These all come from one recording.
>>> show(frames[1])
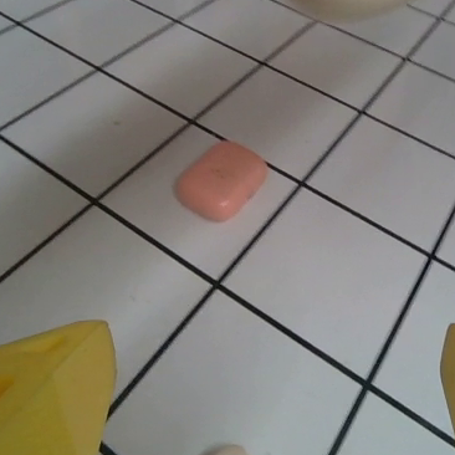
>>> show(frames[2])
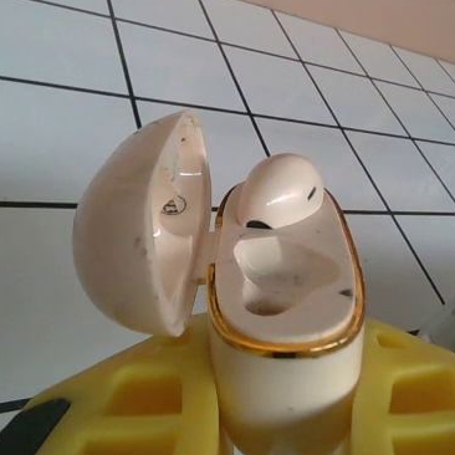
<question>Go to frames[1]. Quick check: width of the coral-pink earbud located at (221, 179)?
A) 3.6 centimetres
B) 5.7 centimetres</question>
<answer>B</answer>
